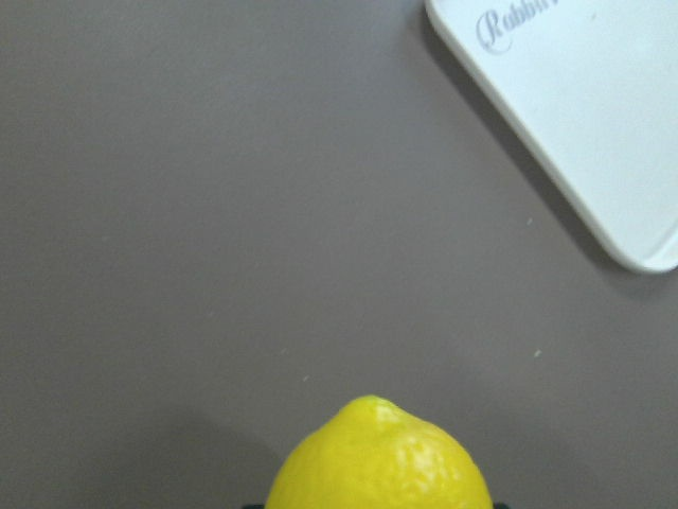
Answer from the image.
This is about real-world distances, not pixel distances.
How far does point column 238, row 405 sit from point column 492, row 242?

approximately 16.3 centimeters

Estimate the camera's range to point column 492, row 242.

approximately 27.9 centimeters

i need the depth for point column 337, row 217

approximately 25.3 centimeters

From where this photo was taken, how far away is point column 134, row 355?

approximately 20.3 centimeters

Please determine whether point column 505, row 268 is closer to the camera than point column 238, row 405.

no

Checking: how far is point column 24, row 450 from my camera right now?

approximately 18.2 centimeters

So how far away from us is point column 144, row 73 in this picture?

approximately 24.1 centimeters

